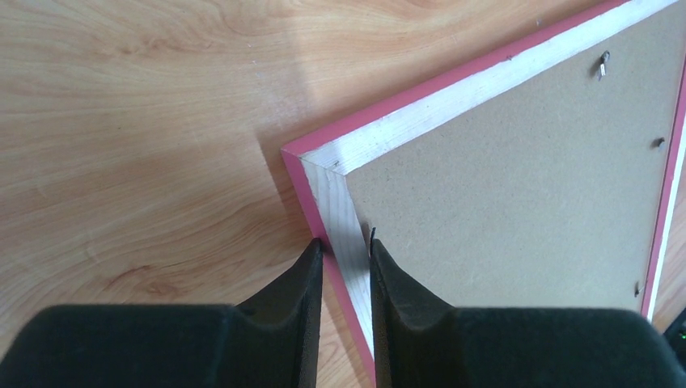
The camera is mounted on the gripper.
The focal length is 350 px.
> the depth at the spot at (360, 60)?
Around 137 millimeters.
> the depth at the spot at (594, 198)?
Around 253 millimeters.
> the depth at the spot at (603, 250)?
Around 285 millimeters.
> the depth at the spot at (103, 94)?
Around 99 millimeters.
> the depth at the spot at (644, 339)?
Around 32 millimeters.
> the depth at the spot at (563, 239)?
Around 245 millimeters.
